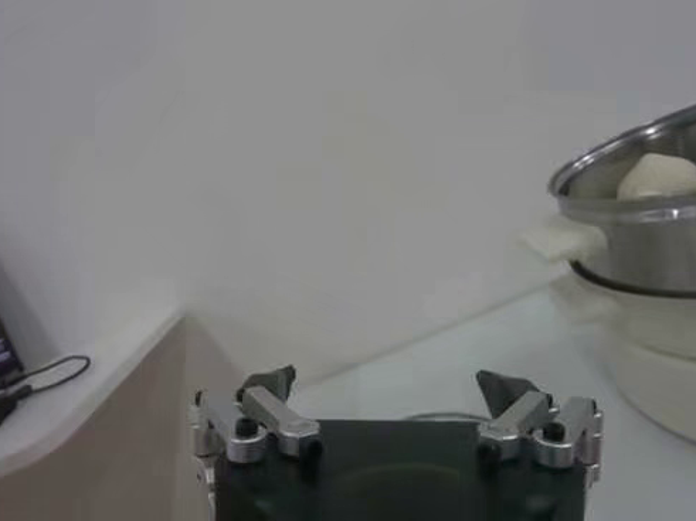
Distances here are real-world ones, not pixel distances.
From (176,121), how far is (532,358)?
22.80 inches

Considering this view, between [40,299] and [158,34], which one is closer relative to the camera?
[158,34]

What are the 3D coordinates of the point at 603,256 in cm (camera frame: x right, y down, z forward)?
(20.0, -0.3, 35.5)

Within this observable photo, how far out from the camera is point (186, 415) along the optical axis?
790 millimetres

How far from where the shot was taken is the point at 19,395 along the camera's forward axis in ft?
1.856

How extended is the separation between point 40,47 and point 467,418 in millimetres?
735

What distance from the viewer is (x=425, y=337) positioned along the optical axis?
732 mm

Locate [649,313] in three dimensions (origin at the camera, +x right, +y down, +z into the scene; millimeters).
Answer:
(226, 40, 337)

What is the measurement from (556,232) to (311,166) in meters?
0.395

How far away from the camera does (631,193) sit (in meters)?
0.447

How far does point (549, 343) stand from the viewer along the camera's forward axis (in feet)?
1.919

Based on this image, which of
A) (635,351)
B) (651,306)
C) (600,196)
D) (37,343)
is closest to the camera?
(651,306)

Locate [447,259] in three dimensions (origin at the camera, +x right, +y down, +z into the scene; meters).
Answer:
(0.153, -0.001, 0.711)

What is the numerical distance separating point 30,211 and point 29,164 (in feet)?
0.226

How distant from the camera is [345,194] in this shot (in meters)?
0.690

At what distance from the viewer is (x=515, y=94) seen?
0.648m

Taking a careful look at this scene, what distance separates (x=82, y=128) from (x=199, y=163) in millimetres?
168

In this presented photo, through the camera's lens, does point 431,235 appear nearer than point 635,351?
No

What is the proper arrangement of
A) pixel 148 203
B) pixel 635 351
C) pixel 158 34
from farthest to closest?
pixel 148 203 → pixel 158 34 → pixel 635 351

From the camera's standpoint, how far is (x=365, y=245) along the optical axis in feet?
2.325

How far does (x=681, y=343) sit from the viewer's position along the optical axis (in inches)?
13.00

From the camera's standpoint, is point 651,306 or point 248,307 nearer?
point 651,306

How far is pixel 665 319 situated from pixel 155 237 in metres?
0.653
